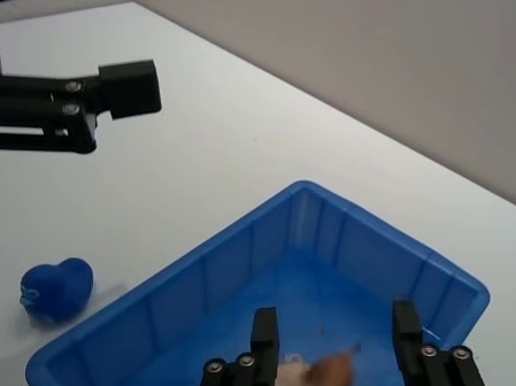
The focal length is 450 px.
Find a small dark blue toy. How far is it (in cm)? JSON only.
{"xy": [54, 291], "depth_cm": 31.9}
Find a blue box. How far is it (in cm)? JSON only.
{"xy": [113, 384], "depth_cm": 29.4}
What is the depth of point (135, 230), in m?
0.42
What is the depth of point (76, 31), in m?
0.71
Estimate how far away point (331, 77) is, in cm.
62.4
